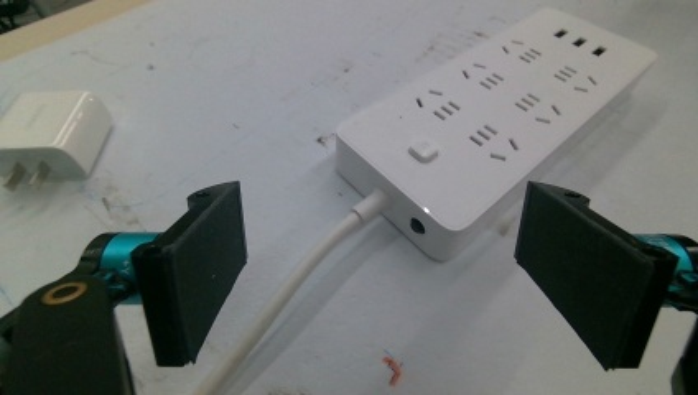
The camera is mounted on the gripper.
Seen from the camera, of pixel [343, 341] and pixel [134, 142] the further one is pixel [134, 142].
Pixel [76, 180] sits 8.1 inches from the camera.
In this photo, of pixel [295, 318] and pixel [578, 234], the one closer to the camera is pixel [578, 234].
distance from pixel [343, 341] to pixel [30, 106] is roughly 8.6 inches
From the viewpoint of this photo, pixel [30, 106] is 8.0 inches away.
The photo places pixel [150, 88] at a depth of 10.2 inches.
